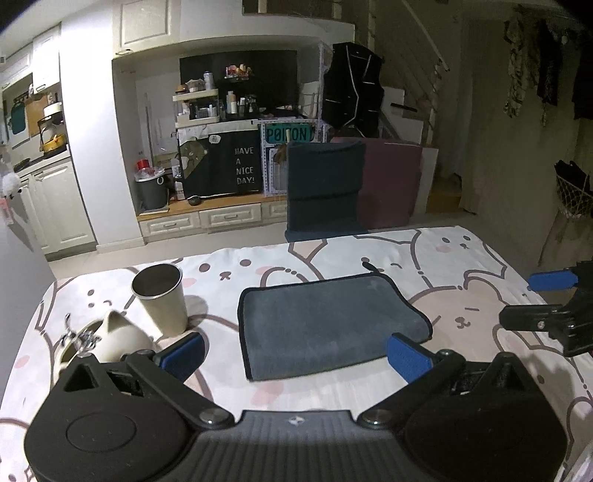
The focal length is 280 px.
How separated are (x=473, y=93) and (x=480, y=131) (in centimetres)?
46.9

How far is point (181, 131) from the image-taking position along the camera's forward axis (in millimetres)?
1694

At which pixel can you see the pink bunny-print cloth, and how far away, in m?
(463, 252), 0.633 m

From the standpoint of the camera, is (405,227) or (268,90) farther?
(405,227)

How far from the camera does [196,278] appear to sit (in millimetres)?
542

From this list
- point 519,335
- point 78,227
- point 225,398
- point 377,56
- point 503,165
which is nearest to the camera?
point 225,398

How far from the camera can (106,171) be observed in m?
1.587

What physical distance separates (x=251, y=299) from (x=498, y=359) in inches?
17.02

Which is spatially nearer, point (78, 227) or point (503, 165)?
point (78, 227)

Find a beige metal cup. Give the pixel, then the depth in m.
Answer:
[161,297], 0.357 m

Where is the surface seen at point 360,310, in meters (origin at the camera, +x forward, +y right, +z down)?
(0.470, 0.112, 0.068)

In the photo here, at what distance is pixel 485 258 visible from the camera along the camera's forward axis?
2.016 feet

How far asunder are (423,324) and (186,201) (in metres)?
2.075

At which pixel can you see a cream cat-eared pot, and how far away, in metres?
(111, 339), 0.289 metres

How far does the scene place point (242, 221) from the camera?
214.0 cm

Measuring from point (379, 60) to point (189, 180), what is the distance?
5.572 feet

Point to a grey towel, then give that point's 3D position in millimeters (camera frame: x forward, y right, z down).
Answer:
(326,326), at (436, 50, 89)

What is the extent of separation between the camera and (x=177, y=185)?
6.562 feet

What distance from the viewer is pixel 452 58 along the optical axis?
189.8cm

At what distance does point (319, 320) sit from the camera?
449 millimetres

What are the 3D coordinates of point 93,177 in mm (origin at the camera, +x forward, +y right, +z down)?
(1569, -1499, -696)
